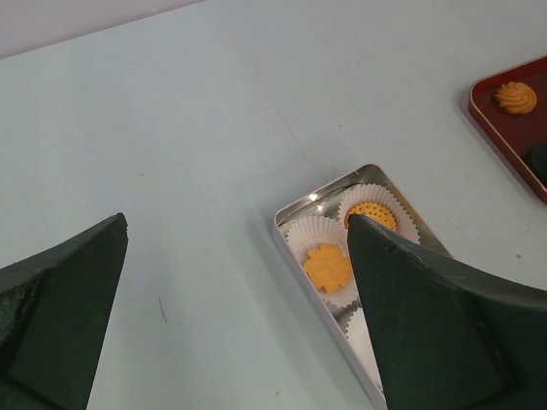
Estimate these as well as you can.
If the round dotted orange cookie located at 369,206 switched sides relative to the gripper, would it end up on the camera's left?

yes

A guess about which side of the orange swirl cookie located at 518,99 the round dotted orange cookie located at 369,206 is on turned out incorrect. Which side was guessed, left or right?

right

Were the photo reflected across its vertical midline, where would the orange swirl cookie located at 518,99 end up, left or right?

left

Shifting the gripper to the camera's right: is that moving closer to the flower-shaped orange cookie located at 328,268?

yes

